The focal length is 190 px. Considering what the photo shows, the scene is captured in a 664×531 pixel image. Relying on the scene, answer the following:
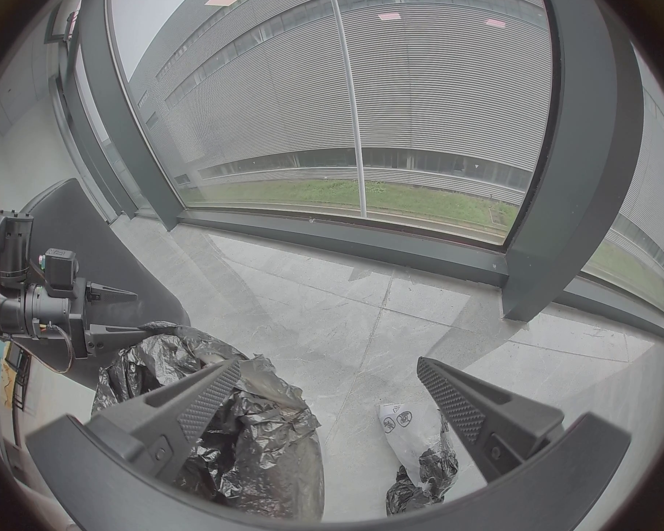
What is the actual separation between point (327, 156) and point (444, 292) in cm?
41.3

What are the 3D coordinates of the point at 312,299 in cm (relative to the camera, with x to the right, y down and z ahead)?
(-4.4, 7.9, 42.7)

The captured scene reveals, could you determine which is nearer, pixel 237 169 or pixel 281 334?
pixel 281 334

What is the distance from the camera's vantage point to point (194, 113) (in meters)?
0.427

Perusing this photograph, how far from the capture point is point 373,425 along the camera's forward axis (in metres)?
0.243

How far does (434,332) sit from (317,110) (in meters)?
0.519

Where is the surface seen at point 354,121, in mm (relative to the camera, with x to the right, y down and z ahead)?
(48, -297, 333)

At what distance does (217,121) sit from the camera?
434 mm

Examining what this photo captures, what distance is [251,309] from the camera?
17.13 inches

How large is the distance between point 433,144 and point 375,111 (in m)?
0.127

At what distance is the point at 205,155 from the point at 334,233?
576mm

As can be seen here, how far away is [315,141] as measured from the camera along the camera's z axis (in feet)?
1.311

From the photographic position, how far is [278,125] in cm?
39.5

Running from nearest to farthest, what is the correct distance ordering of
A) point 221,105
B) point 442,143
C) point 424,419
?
point 424,419 → point 442,143 → point 221,105

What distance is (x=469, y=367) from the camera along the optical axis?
0.270m

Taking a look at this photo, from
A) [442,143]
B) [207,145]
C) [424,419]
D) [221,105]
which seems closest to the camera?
[424,419]

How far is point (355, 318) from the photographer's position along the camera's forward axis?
380 mm

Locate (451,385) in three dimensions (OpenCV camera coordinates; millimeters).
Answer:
(50, 50, 63)

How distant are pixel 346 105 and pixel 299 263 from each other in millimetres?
394

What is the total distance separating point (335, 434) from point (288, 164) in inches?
24.04

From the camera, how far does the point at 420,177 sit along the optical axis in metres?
0.365

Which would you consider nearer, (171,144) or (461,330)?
(461,330)
